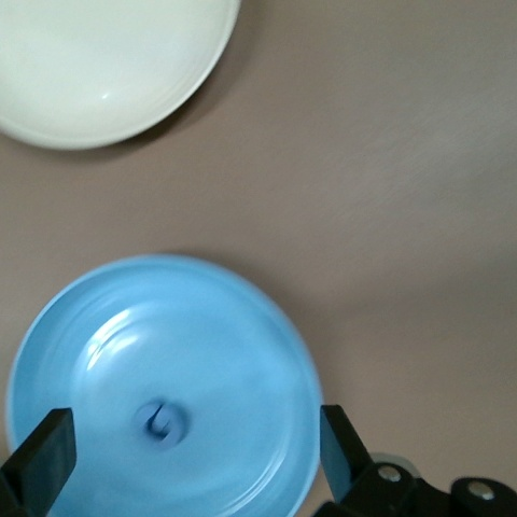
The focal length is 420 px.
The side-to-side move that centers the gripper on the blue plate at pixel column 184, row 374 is 16 mm to the left.
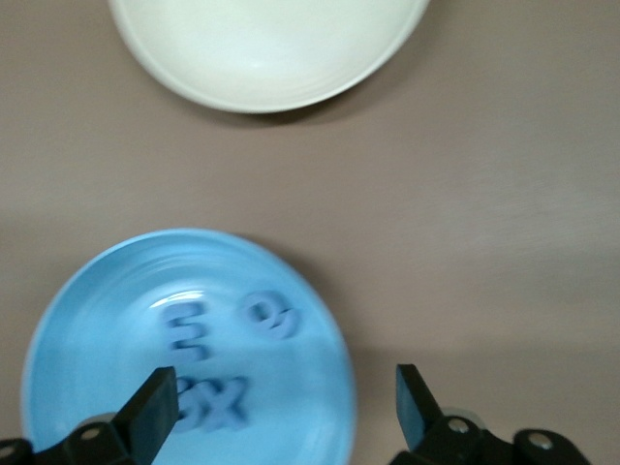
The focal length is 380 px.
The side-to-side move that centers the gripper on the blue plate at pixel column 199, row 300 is 62 mm to the left.
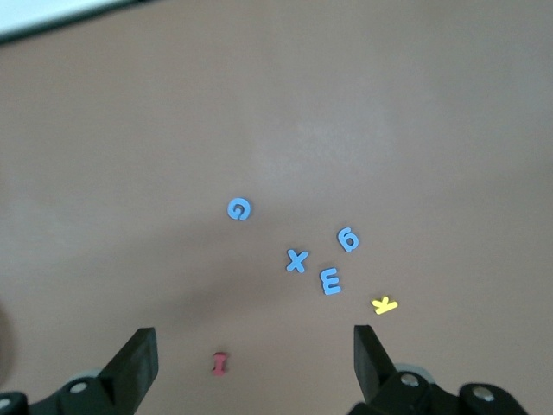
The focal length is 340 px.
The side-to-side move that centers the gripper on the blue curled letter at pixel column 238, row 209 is 44 mm to the left.
